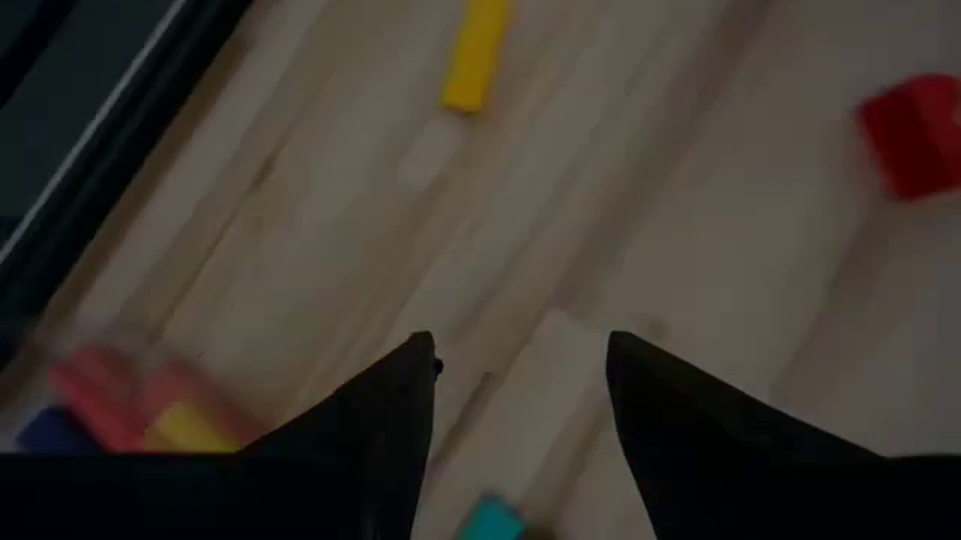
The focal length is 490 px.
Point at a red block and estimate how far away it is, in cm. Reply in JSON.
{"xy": [909, 117], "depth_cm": 26.2}
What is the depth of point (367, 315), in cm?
28.1
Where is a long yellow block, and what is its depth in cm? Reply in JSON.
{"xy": [485, 23], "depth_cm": 27.8}
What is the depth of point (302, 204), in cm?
28.6
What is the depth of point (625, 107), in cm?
28.9
